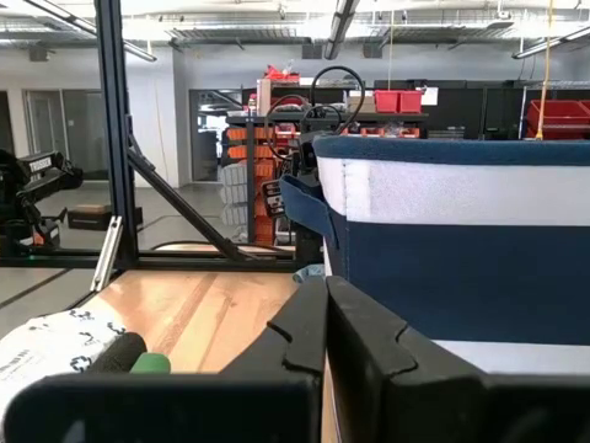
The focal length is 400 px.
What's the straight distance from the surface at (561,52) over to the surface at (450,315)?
approx. 529 cm
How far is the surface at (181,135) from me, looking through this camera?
approx. 497 cm
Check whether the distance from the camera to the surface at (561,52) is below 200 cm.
nope
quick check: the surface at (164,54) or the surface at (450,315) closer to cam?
the surface at (450,315)
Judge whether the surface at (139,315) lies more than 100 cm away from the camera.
nope
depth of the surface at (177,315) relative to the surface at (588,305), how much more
approx. 39 cm
